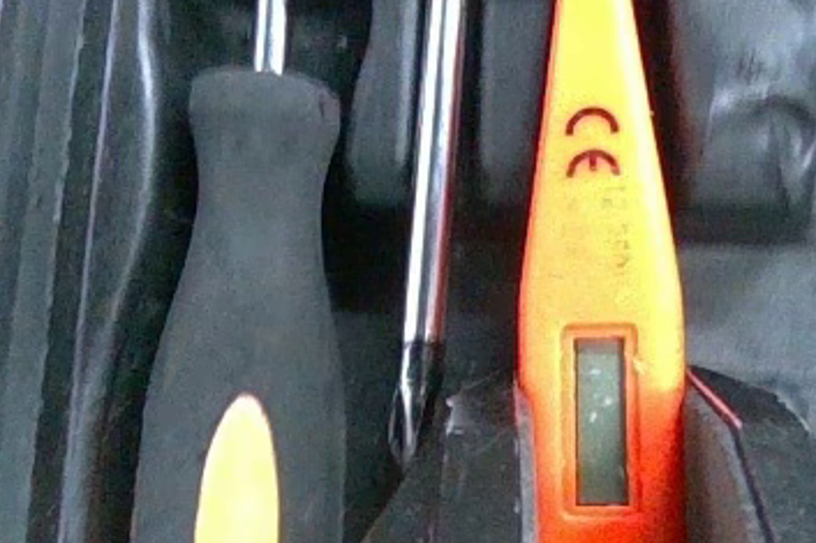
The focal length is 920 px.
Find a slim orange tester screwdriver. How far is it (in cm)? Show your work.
Location: (597, 188)
Edge pixels: (519, 387), (683, 381)
Size in the image = √((683 − 519)² + (387 − 381)²) = 164 px
Actual size ≈ 1.6 cm
Distance from the camera = focal length × actual size ÷ size in the image = 920 × 1.6 ÷ 164 = 9.0 cm
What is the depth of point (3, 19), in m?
0.102
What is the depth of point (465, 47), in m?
0.109
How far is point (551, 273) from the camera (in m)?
0.092
